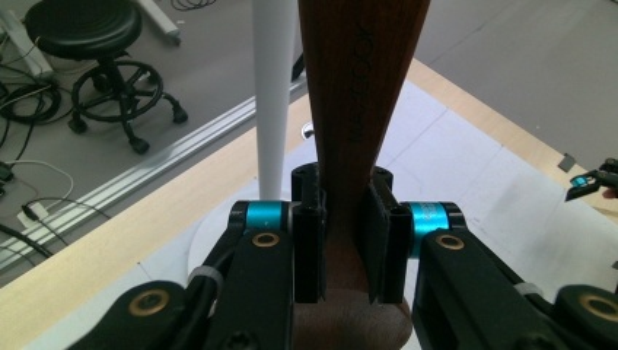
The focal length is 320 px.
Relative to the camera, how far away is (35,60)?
1309mm

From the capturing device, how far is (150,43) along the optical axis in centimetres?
158.3

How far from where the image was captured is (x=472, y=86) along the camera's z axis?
1745 mm

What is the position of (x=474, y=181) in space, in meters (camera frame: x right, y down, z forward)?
(0.288, 0.011, 0.549)

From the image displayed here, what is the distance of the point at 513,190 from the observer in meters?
0.550

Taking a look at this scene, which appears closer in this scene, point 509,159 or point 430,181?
point 430,181

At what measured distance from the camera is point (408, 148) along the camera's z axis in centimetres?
57.1

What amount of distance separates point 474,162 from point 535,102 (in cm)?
154.5

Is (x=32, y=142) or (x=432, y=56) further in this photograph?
(x=432, y=56)

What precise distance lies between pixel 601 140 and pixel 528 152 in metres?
1.493

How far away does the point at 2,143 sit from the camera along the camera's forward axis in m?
1.195

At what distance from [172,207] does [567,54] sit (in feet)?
8.393

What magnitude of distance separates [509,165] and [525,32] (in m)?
2.084

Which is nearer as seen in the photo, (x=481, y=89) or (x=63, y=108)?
(x=63, y=108)

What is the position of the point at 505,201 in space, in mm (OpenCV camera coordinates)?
(332, 46, 534)

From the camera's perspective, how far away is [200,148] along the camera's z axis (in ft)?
4.261

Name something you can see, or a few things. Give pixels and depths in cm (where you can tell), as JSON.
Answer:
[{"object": "reddish-brown handle", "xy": [357, 95]}, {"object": "white stand", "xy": [274, 95], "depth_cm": 17.4}]

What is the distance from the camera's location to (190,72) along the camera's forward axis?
151.8 centimetres
